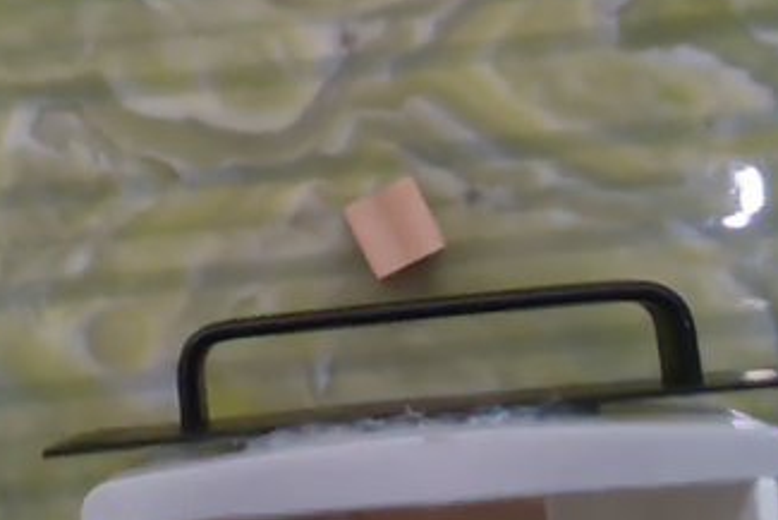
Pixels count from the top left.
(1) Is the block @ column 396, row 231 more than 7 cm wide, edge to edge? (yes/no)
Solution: no
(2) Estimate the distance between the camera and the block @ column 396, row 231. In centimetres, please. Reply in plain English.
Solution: In this image, the depth of the block @ column 396, row 231 is roughly 40.9 cm.
